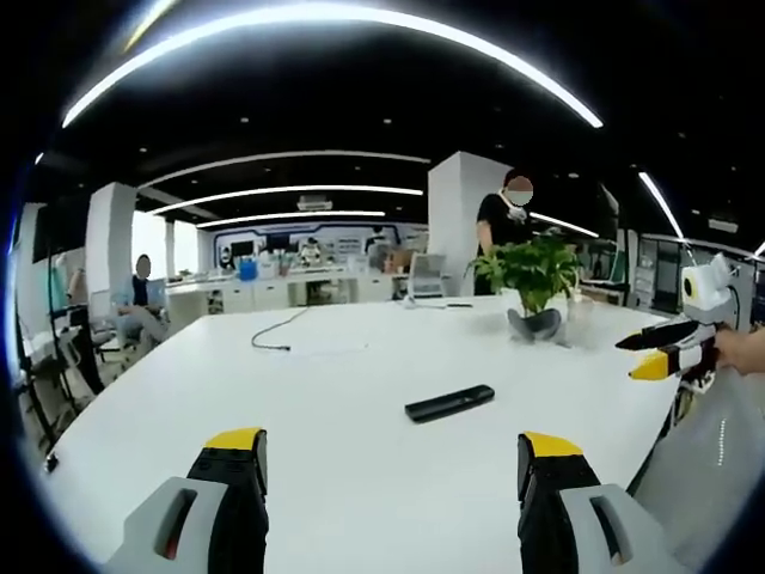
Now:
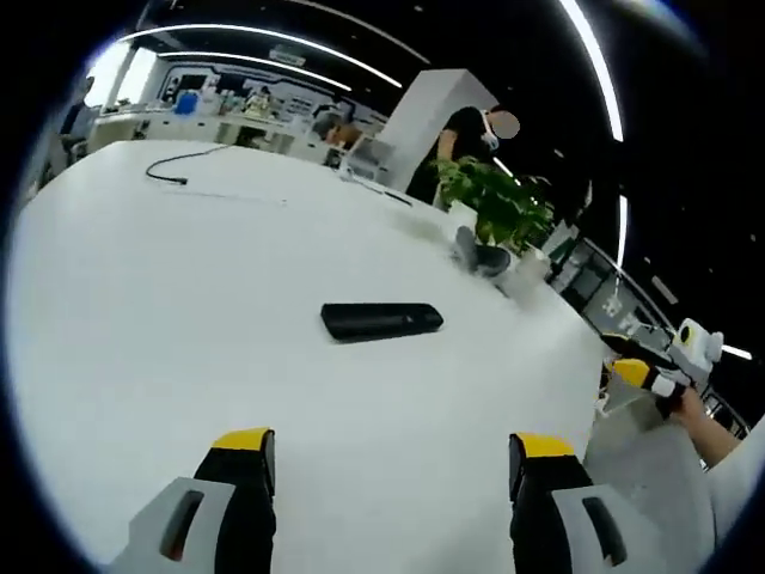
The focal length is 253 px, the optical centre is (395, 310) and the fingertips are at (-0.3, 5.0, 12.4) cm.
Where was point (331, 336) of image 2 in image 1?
[413, 422]
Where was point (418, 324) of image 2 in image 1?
[475, 399]
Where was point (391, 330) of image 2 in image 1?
[455, 408]
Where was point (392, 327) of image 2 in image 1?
[457, 406]
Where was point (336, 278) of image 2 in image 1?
[417, 384]
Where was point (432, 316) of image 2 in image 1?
[485, 392]
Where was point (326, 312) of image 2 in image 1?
[408, 409]
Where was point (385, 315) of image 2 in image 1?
[450, 400]
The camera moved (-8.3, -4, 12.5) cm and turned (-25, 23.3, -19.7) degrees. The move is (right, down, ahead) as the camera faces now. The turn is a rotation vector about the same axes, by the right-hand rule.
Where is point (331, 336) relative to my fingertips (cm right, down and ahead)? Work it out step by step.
Match in image 1: (413, 422)
Lens distortion: too large to triangulate
Depth by eye ~ 21.5 cm
Right of the camera ~ -5.6 cm
Down from the camera ~ 2.3 cm
From the fingertips = (right, down, depth) - fingertips = (-5.6, 2.3, 21.5) - (-0.3, 5.0, 12.4) = (-5.3, -2.7, 9.1) cm
Would the fingertips close on that exact spot? no
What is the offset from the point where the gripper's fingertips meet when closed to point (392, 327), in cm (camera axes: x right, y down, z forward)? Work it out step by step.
Match in image 1: (457, 406)
Lens distortion: small
With the camera's turn undone = (457, 406) rotated by (25, -23.3, 19.7) degrees = (337, 289)
Disparity in x = 337 - 392 = -55 px
Pixels from centre = 337 - 395 = -58 px
Depth = (focal length * move right - pixels from centre * move ahead) / disparity = (253 * (-8.3) - (-58) * 12.5) / (-55) = (-2099.9 - (-725)) / (-55) = -1374.9 / (-55) = 25.0 cm
Right of the camera = (x - centre x) * depth / focal length = (392 - 395) * 25.0 / 253 = -0.3 cm
Down from the camera = (y - centre y) * depth / focal length = (327 - 310) * 25.0 / 253 = 1.7 cm
From the fingertips = (right, down, depth) - fingertips = (-0.3, 1.7, 25.0) - (-0.3, 5.0, 12.4) = (0.0, -3.3, 12.6) cm
Would the fingertips close on that exact spot? no
